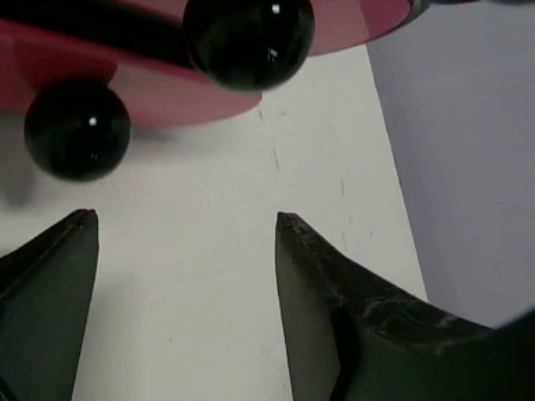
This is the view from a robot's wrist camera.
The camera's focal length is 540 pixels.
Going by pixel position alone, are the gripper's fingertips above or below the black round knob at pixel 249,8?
below

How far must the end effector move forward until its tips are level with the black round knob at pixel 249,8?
~0.018 m

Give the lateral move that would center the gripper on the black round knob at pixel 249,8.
right 0.015 m

